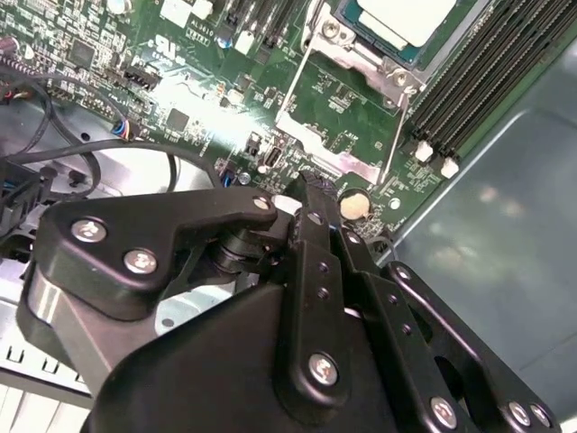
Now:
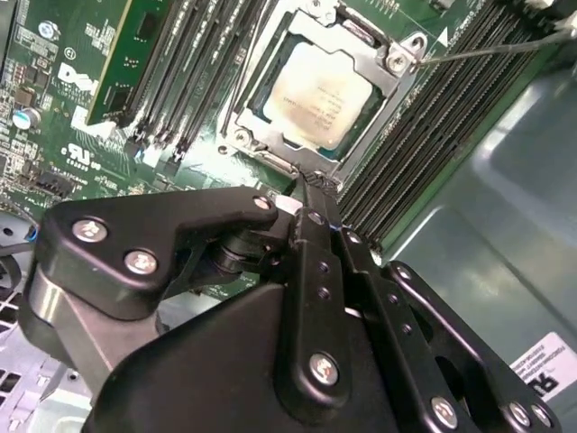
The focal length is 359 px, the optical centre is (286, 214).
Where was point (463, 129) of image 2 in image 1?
[559, 24]
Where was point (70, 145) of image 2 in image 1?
[157, 37]
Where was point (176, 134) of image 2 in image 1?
[265, 24]
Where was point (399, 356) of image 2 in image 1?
on the gripper
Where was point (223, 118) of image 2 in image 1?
[313, 8]
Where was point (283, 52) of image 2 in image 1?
out of view
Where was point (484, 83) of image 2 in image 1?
out of view
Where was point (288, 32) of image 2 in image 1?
out of view
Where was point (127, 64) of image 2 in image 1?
out of view
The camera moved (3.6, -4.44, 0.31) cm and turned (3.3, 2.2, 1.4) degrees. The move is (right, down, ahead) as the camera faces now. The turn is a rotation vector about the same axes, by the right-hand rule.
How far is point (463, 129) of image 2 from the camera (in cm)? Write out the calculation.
Match in image 1: (559, 24)
Lens distortion: small
Without the rotation = (559, 24) rotated by (-3.3, -2.2, -1.4) degrees = (527, 48)
Shift in y = 48 - 129 = -81 px
Pixels from centre = 48 - 214 = -166 px
Depth = (focal length * move down - pixels from centre * move ahead) / shift = (359 * (-4.44) - (-166) * 0.31) / (-81) = (-1593.96 - (-51.46)) / (-81) = -1542.5 / (-81) = 19.0 cm
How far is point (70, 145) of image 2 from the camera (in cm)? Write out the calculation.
Match in image 1: (157, 37)
Lens distortion: small
Without the rotation = (157, 37) rotated by (-3.3, -2.2, -1.4) degrees = (141, 63)
Shift in y = 63 - 145 = -82 px
Pixels from centre = 63 - 214 = -151 px
Depth = (focal length * move down - pixels from centre * move ahead) / shift = (359 * (-4.44) - (-151) * 0.31) / (-82) = (-1593.96 - (-46.81)) / (-82) = -1547.15 / (-82) = 18.9 cm
